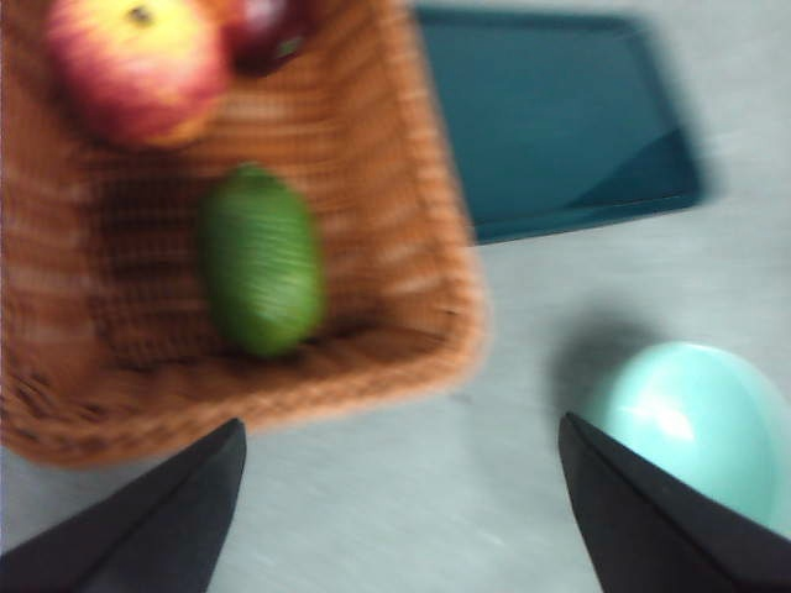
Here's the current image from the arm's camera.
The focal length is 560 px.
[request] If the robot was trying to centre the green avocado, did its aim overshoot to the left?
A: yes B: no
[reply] B
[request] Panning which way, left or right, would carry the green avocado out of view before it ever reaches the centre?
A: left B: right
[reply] B
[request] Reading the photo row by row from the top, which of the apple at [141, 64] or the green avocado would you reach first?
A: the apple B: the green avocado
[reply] A
